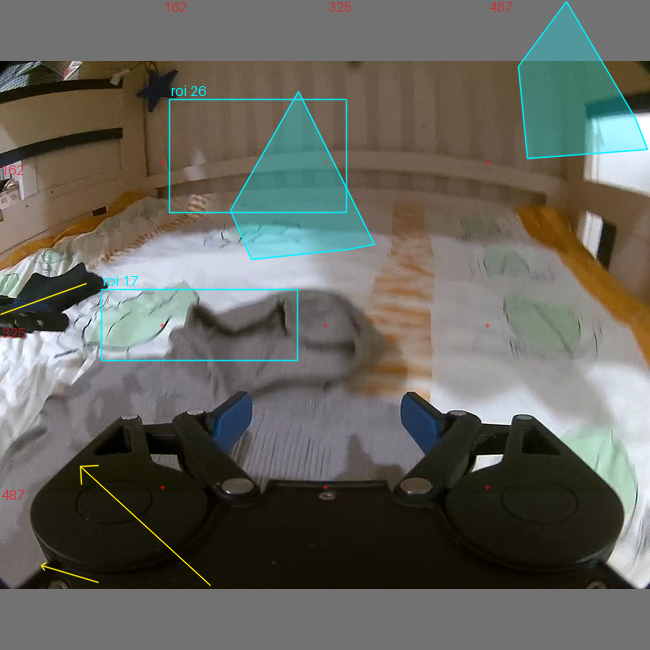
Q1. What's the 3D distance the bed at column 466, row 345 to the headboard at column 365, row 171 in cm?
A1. 86.6 cm.

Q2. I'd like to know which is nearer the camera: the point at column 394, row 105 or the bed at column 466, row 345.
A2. The bed at column 466, row 345.

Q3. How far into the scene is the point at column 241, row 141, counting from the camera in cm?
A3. 102.6 cm.

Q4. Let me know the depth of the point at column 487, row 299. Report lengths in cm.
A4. 42.9 cm.

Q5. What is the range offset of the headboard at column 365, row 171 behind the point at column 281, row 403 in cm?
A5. 70.0 cm.

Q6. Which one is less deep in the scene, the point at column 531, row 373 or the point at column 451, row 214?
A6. The point at column 531, row 373.

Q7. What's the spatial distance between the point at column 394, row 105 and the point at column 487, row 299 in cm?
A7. 84.0 cm.

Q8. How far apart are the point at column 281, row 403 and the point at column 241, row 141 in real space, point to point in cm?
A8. 117.3 cm.

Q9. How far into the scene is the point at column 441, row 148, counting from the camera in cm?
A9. 86.0 cm.

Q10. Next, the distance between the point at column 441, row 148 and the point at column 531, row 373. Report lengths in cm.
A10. 90.6 cm.

